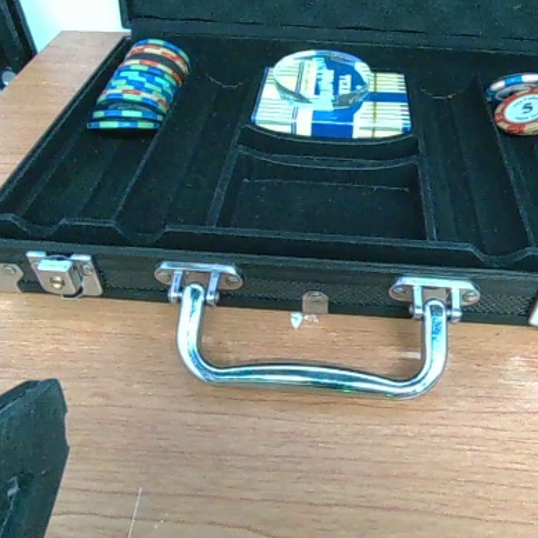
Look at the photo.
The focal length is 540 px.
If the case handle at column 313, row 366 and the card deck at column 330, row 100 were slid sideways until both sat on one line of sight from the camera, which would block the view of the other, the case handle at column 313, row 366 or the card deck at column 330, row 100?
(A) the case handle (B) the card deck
A
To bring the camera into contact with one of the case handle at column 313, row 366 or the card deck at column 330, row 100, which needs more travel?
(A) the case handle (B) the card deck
B
